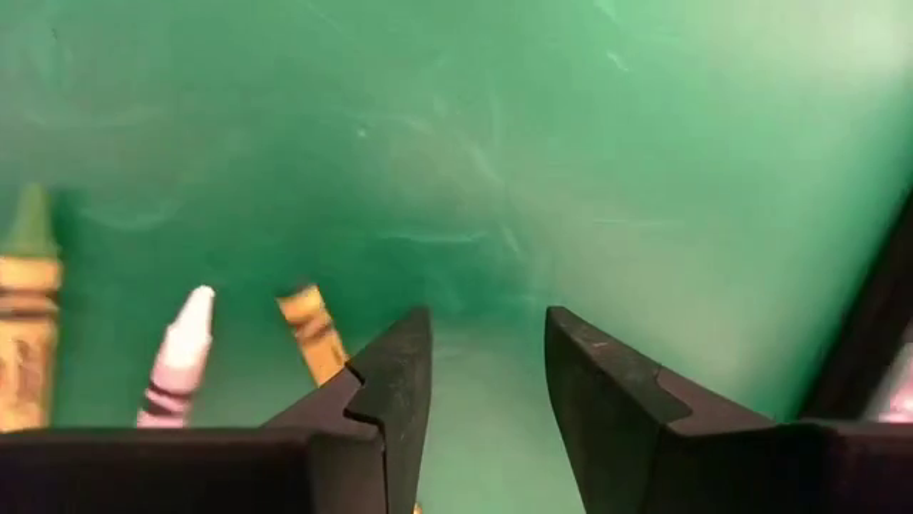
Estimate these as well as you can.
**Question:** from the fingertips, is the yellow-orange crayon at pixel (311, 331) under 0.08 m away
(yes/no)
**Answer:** yes

